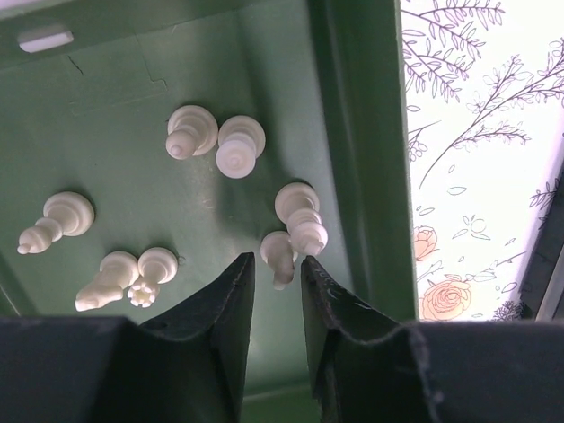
I want to know how far the spot at [348, 400] is from the camera. In meters, please.
~0.061 meters
What depth would a depth sensor at the camera report for the spot at [269, 339]? In meters, please.
~0.187 meters
Give me the range from the camera to the spot at [212, 198]. In meters, please.
~0.156 meters
